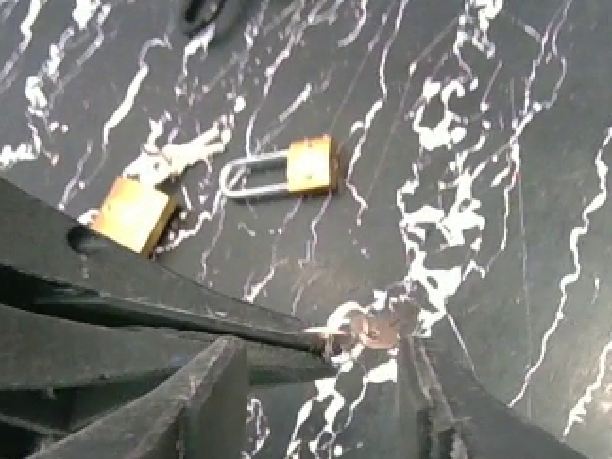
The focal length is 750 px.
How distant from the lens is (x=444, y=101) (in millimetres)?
403

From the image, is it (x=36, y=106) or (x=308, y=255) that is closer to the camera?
(x=308, y=255)

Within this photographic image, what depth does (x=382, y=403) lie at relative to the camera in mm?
355

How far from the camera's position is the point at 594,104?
362mm

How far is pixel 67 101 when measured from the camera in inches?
21.40

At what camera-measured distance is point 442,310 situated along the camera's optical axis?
35.9 centimetres

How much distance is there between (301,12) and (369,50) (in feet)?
0.204

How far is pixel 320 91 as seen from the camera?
444 mm

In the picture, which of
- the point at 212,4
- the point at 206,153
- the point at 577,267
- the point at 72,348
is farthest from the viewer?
the point at 212,4

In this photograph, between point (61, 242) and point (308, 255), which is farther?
point (308, 255)

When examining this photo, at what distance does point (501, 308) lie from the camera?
34.6 cm

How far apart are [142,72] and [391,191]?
216 mm

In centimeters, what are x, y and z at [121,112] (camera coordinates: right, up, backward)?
(-12.3, 7.8, -51.4)

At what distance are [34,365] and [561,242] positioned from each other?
9.82 inches

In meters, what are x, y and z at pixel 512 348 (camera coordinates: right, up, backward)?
(0.096, -0.055, -0.337)

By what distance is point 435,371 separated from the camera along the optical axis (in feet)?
0.382

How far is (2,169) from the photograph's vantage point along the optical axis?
1.800ft

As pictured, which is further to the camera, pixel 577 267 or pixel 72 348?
pixel 577 267

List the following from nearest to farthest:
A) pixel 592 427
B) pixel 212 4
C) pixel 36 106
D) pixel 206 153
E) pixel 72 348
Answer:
pixel 72 348 < pixel 592 427 < pixel 206 153 < pixel 212 4 < pixel 36 106

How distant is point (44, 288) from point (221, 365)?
3.26 inches

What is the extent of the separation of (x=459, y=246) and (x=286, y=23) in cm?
19.6

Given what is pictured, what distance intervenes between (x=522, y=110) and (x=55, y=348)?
276mm

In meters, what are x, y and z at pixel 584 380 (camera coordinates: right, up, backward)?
(0.123, -0.067, -0.317)
